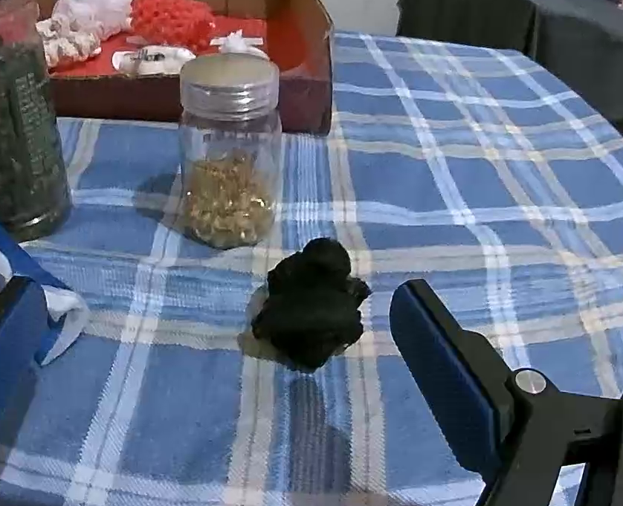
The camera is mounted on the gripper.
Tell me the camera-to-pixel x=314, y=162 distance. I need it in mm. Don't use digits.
Two hundred sixty-four millimetres
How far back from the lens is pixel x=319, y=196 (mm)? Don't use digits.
Two hundred forty-one millimetres
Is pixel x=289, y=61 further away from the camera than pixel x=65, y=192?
Yes
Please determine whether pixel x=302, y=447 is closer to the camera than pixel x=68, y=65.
Yes
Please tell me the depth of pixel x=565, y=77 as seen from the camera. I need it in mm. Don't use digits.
Six hundred ninety-nine millimetres
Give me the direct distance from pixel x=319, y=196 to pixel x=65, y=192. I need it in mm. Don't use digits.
One hundred thirty millimetres
